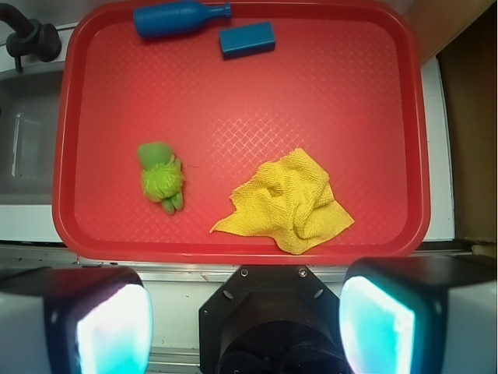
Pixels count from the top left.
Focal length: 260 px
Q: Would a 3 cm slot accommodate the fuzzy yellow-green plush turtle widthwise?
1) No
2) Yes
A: 1)
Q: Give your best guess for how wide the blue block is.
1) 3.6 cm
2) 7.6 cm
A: 1)
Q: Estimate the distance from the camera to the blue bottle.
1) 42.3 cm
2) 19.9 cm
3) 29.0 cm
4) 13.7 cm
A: 3)
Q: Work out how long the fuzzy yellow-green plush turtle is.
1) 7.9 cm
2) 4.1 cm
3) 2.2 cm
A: 1)
